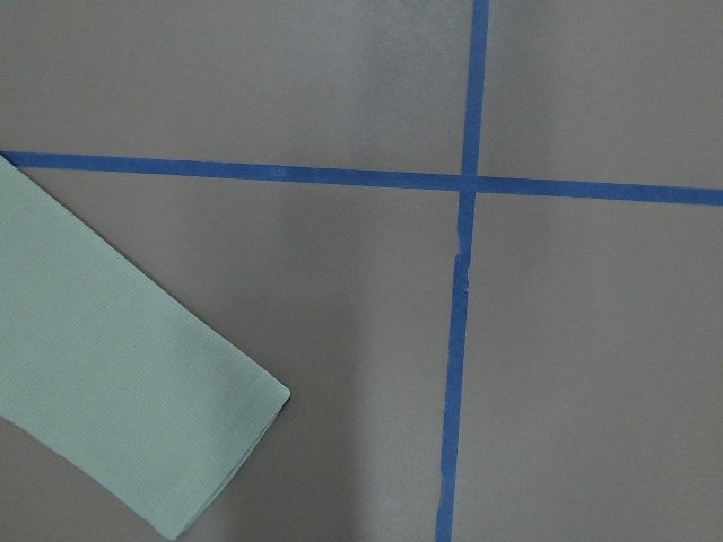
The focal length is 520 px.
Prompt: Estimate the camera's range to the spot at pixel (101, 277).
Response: 34.1 centimetres

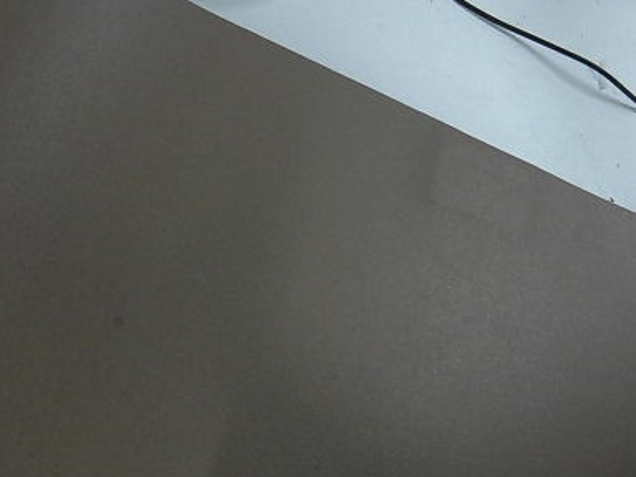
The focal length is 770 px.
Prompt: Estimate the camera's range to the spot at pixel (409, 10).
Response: 44.9 centimetres

